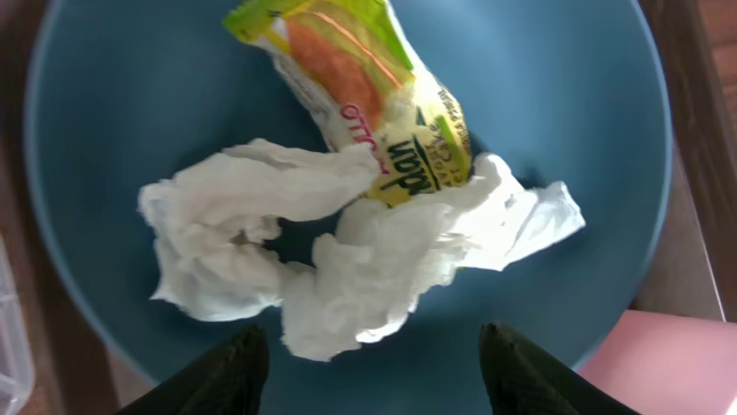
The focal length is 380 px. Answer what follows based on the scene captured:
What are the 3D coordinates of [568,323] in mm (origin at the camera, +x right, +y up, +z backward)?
(68, -40, -128)

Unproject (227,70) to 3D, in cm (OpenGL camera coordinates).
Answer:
(-5.8, 5.5, -14.9)

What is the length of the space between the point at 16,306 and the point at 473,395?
17.4 cm

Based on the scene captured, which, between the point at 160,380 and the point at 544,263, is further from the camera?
the point at 544,263

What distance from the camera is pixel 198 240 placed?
11.1 cm

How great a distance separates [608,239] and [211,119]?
156mm

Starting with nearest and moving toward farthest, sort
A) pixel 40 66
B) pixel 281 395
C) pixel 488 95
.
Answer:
pixel 40 66 → pixel 281 395 → pixel 488 95

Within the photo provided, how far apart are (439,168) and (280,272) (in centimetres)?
6.4

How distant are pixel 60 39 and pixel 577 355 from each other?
184 mm

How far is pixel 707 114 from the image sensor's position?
18.3 centimetres

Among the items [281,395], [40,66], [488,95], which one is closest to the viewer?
[40,66]

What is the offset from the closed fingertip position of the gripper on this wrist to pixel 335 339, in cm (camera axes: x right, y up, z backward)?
(-1.0, -0.7, -2.1)

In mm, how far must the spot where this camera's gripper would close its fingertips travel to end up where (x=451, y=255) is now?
41

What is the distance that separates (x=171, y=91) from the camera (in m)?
0.14

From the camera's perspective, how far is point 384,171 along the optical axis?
0.13 m

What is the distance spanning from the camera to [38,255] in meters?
0.14

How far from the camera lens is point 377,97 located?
13.0 centimetres

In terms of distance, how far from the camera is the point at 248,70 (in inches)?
5.95

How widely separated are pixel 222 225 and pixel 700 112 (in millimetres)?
226

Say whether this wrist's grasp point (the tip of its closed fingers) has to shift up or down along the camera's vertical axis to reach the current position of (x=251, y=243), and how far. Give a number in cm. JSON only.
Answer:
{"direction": "up", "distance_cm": 2.2}

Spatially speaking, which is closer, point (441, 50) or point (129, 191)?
point (129, 191)

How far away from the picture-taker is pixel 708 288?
178 mm

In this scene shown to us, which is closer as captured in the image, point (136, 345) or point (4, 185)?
point (136, 345)

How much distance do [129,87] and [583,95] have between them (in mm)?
162

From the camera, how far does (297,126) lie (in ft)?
0.50

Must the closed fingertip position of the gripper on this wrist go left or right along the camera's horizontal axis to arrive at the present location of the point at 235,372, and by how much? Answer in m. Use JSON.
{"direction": "left", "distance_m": 0.027}

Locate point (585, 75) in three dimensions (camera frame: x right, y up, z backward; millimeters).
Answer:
(77, 48, -134)
